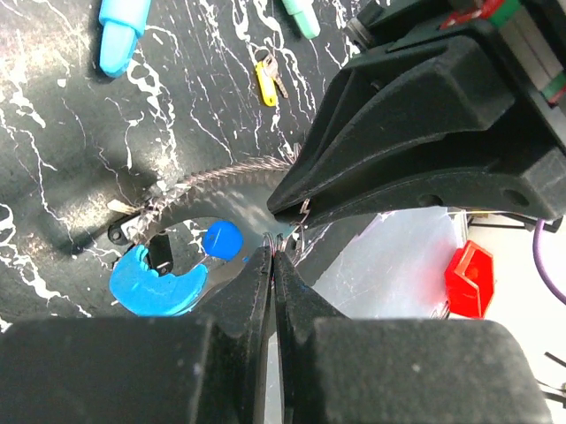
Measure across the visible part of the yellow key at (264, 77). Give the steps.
Physical size ≈ 5.0 cm
Opposite edges: (261, 61), (272, 106)
Apparent size = sqrt((272 - 261)^2 + (106 - 61)^2) = 46 px
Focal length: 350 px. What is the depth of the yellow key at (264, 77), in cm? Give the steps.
Depth = focal length * physical size / apparent size = 350 * 5.0 / 46 = 38.0 cm
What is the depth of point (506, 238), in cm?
258.1
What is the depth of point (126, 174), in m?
0.295
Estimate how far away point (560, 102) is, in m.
0.085
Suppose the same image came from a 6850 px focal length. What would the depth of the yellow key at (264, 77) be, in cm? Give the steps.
Depth = focal length * physical size / apparent size = 6850 * 5.0 / 46 = 744.6 cm
